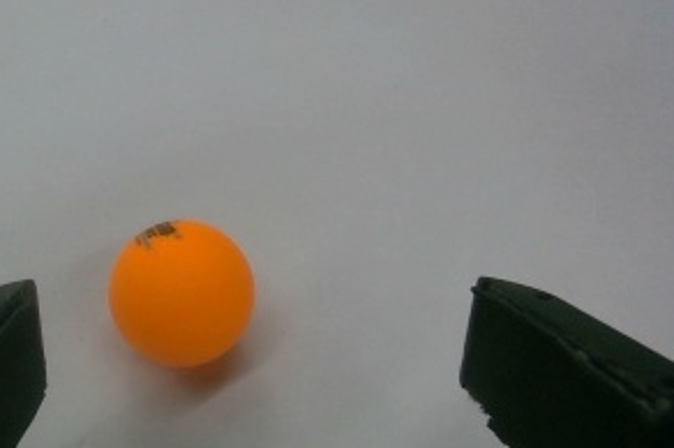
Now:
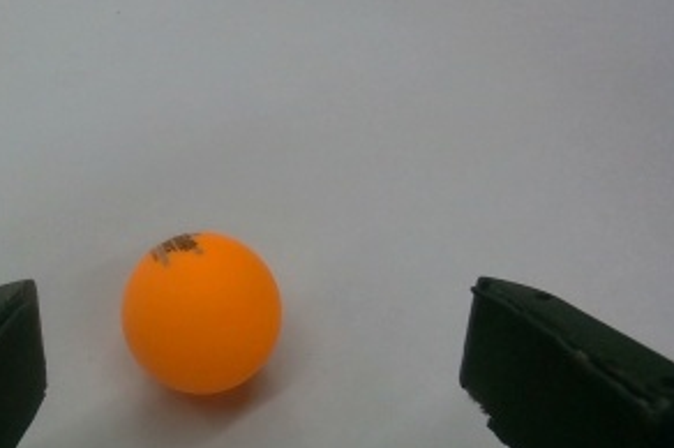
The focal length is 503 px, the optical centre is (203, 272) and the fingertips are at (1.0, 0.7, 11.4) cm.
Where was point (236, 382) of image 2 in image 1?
[214, 355]
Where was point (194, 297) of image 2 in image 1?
[173, 278]
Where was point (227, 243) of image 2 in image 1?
[204, 229]
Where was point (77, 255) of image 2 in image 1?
[68, 244]
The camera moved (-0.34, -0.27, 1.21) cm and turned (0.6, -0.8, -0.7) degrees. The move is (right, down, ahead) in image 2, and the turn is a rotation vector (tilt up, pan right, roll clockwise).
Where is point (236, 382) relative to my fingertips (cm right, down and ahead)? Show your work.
Match in image 1: (214, 355)
Lens distortion: small
Without the rotation = (214, 355) rotated by (-0.6, 0.8, 0.7) degrees = (220, 361)
Shift in y = 361 − 382 = -21 px
Pixels from centre = 361 − 272 = 89 px
Depth = (focal length × move down − pixels from centre × move ahead) ÷ shift = (503 × (-0.27) − 89 × 1.21) ÷ (-21) = (-135.81 − 107.69) ÷ (-21) = -243.5 ÷ (-21) = 11.6 cm
Right of the camera = (x − centre x) × depth ÷ focal length = (236 − 203) × 11.6 ÷ 503 = 0.8 cm
Down from the camera = (y − centre y) × depth ÷ focal length = (382 − 272) × 11.6 ÷ 503 = 2.5 cm
Offset = (right, down, depth) − fingertips = (0.8, 2.5, 11.6) − (1.0, 0.7, 11.4) = (-0.2, 1.8, 0.2) cm
Between the fingers? maybe
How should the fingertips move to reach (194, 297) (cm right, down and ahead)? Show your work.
Match in image 1: (173, 278)
Lens distortion: small
Without the rotation = (173, 278) rotated by (-0.6, 0.8, 0.7) degrees = (180, 283)
Shift in x = 180 − 194 = -14 px
Pixels from centre = 180 − 203 = -23 px
Depth = (focal length × move right − pixels from centre × move ahead) ÷ shift = (503 × (-0.34) − (-23) × 1.21) ÷ (-14) = (-171.02 − (-27.83)) ÷ (-14) = -143.19 ÷ (-14) = 10.2 cm
Right of the camera = (x − centre x) × depth ÷ focal length = (194 − 203) × 10.2 ÷ 503 = -0.2 cm
Down from the camera = (y − centre y) × depth ÷ focal length = (297 − 272) × 10.2 ÷ 503 = 0.5 cm
Offset = (right, down, depth) − fingertips = (-0.2, 0.5, 10.2) − (1.0, 0.7, 11.4) = (-1.2, -0.2, -1.2) cm
Between the fingers? yes
